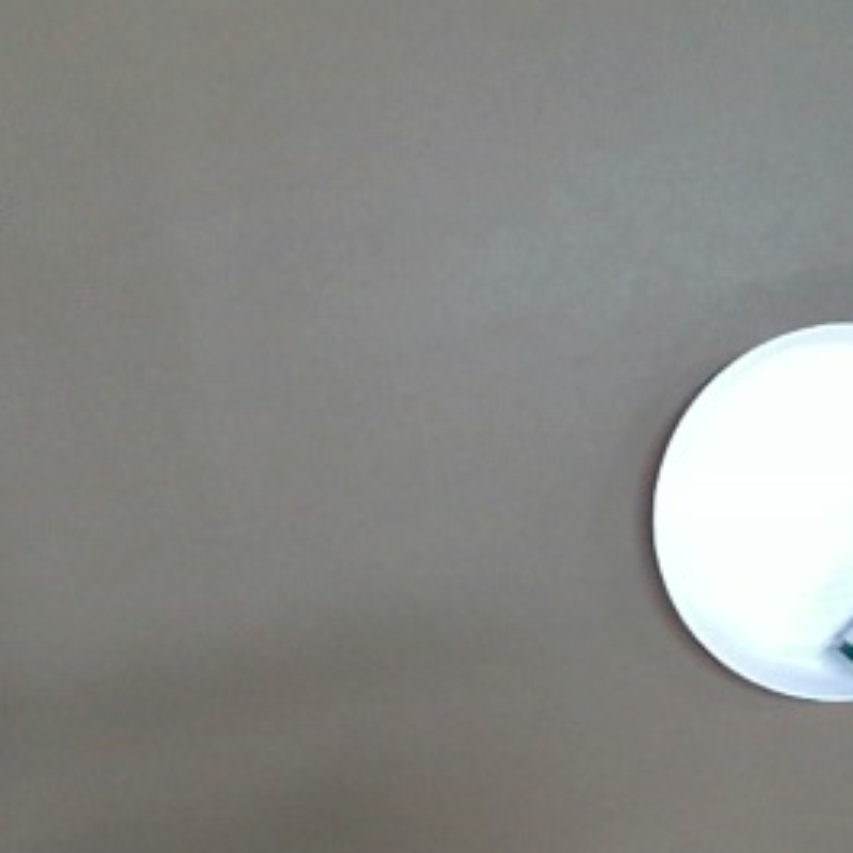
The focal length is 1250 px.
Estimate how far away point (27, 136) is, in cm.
60.5
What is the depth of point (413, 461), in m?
0.624
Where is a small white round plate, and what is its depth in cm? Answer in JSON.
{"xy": [844, 445], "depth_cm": 61.6}
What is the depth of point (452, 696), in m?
0.640
